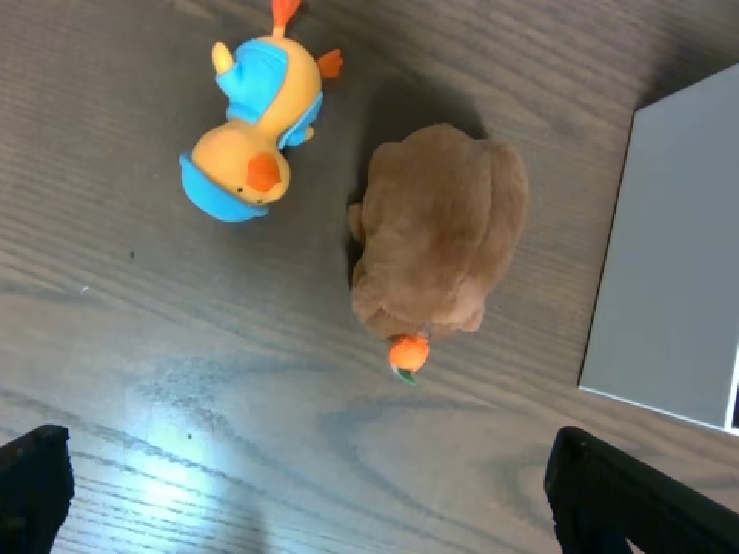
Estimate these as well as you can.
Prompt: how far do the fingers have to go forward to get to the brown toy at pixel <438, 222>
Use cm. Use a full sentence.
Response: In the pointing direction, the distance still to close between the jaws and the brown toy at pixel <438, 222> is 14.1 centimeters.

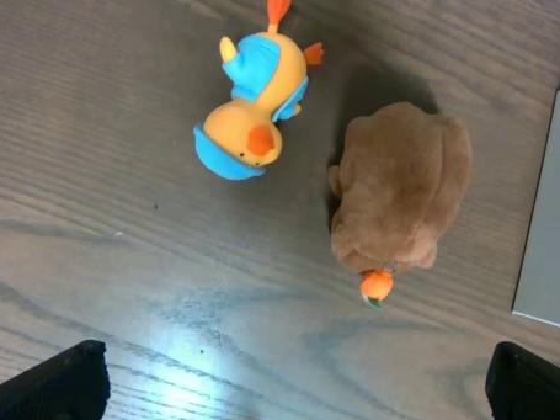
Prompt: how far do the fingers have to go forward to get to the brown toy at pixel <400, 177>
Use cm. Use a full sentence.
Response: In the pointing direction, the distance still to close between the jaws and the brown toy at pixel <400, 177> is 14.2 centimeters.

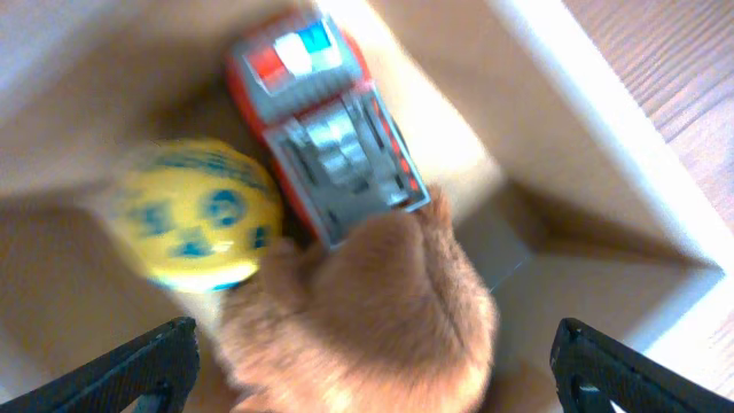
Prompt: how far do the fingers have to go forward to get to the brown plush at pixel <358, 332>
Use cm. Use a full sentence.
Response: In the pointing direction, the distance still to close between the jaws and the brown plush at pixel <358, 332> is 2.2 centimeters.

